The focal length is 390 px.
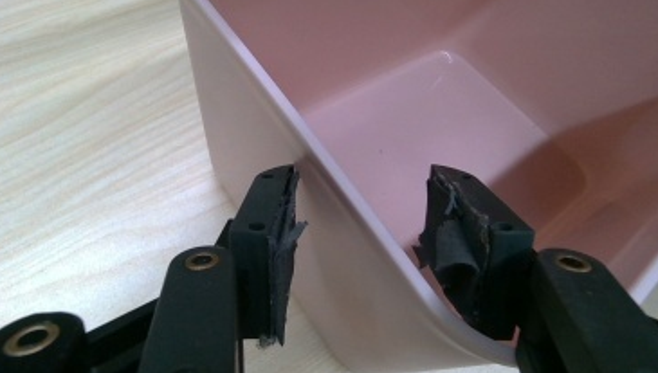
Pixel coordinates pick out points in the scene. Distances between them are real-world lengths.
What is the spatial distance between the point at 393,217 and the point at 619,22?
0.528 feet

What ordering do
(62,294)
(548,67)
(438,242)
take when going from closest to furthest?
(438,242) → (62,294) → (548,67)

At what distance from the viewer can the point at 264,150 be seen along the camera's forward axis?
0.114 meters

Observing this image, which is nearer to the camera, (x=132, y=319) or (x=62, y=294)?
(x=132, y=319)

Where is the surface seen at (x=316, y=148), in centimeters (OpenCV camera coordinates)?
(-0.3, -0.8, 8.2)

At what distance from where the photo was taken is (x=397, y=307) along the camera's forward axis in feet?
0.265

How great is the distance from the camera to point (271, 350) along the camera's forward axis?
181 millimetres

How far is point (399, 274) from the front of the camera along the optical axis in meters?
0.073

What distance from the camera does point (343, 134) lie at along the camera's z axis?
245 mm

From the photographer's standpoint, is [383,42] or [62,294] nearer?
[62,294]

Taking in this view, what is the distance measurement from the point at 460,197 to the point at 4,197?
22.2 centimetres

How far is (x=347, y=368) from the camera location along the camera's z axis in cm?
17.9

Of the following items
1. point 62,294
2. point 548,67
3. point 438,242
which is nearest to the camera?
point 438,242

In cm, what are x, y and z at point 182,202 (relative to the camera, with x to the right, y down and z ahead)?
(-7.8, 0.9, 20.9)

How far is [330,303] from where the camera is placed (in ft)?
0.446

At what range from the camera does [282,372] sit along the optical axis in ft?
0.583

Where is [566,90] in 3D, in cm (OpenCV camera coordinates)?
(15.2, -6.1, 24.7)

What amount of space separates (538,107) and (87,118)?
287mm

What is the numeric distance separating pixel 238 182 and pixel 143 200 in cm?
6.3

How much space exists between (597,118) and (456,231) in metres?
0.211

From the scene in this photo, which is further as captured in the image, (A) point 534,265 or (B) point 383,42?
(B) point 383,42

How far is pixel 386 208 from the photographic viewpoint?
225 mm

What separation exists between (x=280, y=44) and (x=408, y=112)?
0.338ft
